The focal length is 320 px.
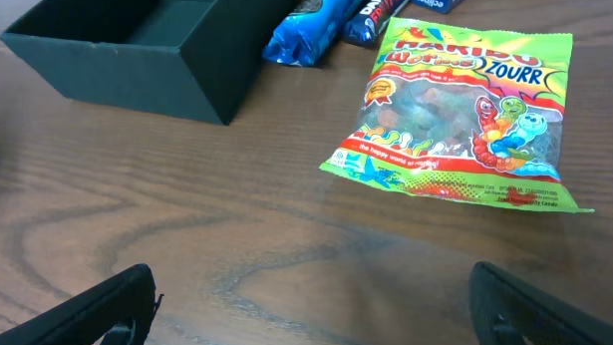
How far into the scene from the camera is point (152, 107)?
0.931ft

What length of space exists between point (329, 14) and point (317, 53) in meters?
0.03

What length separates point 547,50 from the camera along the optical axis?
0.24m

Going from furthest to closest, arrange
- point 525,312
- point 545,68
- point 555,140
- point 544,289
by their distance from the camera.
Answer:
1. point 545,68
2. point 555,140
3. point 544,289
4. point 525,312

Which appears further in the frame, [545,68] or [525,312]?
[545,68]

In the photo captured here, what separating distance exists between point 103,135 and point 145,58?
116mm

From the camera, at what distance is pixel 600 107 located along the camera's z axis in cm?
21.7

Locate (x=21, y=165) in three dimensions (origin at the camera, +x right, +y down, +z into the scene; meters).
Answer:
(-0.265, -0.007, 0.298)

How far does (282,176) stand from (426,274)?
11.4 cm

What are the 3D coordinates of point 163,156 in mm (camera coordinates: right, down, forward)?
(-119, -14, 269)

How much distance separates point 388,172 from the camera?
0.20m

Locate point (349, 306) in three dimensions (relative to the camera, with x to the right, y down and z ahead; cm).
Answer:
(2.4, 7.5, 18.1)

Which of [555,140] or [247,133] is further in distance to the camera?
[247,133]

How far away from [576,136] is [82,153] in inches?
15.30

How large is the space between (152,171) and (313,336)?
18.1 centimetres

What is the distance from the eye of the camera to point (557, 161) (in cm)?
19.7

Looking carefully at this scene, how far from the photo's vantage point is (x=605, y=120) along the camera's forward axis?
21.2 centimetres

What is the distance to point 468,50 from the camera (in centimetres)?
25.2

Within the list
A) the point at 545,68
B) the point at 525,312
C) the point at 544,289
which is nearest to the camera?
the point at 525,312

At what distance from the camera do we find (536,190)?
17.4 centimetres

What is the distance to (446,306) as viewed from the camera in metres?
0.17

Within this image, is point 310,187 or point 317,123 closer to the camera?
point 310,187

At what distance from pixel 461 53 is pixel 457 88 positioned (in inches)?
1.68
